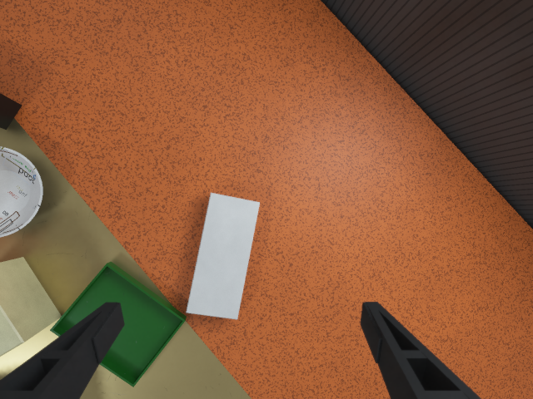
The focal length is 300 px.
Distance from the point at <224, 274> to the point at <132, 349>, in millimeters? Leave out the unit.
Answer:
121
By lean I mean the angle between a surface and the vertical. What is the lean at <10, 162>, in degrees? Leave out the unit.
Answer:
50
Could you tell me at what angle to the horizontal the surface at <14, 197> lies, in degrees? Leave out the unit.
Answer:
0
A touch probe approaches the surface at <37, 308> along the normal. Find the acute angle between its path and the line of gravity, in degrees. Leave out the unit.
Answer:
90
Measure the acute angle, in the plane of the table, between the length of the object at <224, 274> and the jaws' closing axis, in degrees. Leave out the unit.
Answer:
79
